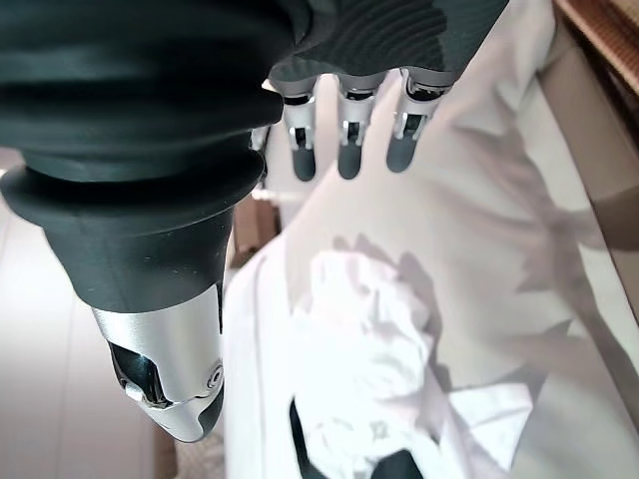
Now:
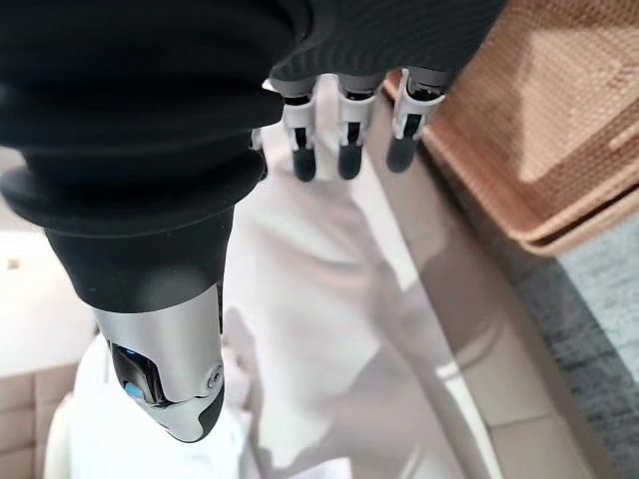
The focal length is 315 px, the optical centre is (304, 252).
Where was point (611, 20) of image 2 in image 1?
out of view
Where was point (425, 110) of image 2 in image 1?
on the gripper
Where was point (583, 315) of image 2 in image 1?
out of view
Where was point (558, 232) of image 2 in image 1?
out of view
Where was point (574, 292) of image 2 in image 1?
out of view
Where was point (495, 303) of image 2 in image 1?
out of view
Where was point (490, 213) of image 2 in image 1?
out of view
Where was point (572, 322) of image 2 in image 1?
out of view
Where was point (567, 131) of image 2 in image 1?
out of view
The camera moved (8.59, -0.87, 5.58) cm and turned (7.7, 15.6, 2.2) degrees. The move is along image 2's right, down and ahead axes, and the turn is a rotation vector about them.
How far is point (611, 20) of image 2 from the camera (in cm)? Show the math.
In image 1: out of view, so can't triangulate
Estimated depth ≈ 34.2 cm
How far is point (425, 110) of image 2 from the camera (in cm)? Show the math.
In image 1: it moves with the camera, so can't triangulate
Estimated depth ≈ 13.8 cm
